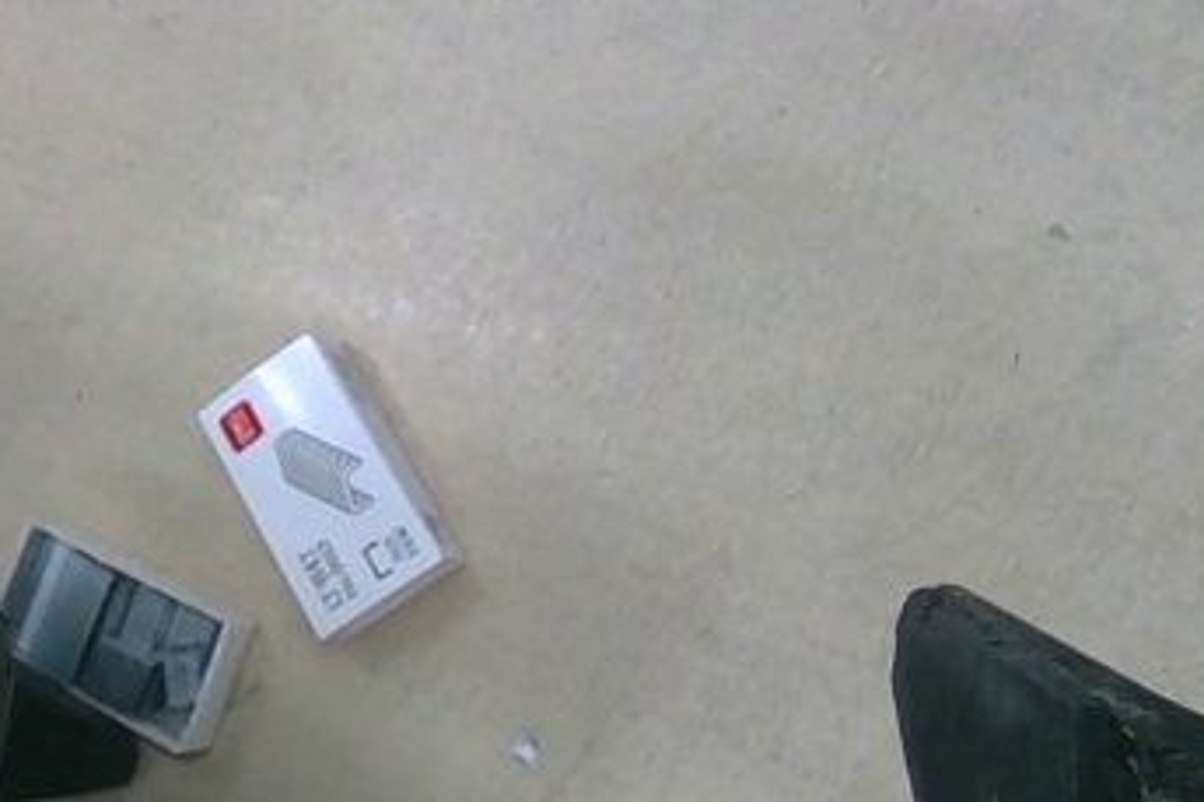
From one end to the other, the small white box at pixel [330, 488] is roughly 0.056 m.
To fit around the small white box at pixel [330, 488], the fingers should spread 0.033 m.
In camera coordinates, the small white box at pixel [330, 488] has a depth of 0.302 m.
